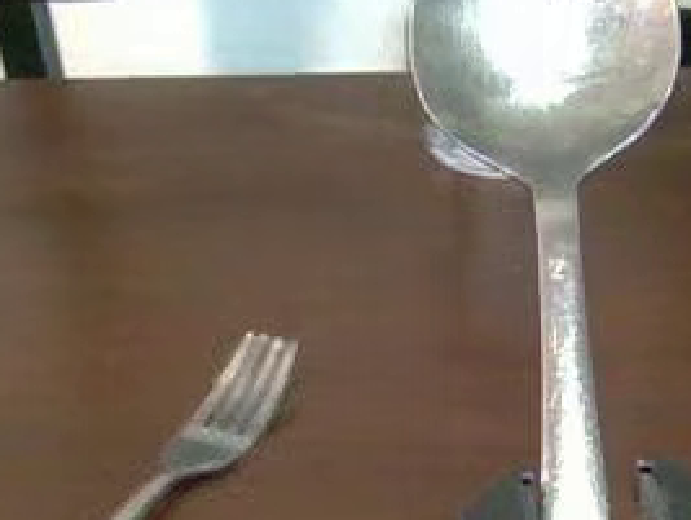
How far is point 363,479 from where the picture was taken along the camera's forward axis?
0.279 m

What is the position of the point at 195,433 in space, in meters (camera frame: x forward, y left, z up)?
(0.301, 0.043, -0.050)

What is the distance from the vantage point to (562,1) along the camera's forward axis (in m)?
0.151

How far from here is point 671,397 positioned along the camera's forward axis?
29.9 cm

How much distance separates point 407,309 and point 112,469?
114mm

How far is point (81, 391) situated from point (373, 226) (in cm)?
13.7

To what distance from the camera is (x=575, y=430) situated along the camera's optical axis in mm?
112

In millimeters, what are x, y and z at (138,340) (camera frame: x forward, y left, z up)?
(352, 68, -27)

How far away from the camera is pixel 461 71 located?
0.158 m

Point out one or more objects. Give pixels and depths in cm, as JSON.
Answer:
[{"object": "polished steel spoon", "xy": [544, 1], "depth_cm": 15.2}]

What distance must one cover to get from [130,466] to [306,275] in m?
0.113

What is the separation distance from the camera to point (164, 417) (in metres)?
0.312

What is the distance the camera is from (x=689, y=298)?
34.6 centimetres

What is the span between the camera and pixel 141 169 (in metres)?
0.480

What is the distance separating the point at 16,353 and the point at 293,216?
124mm
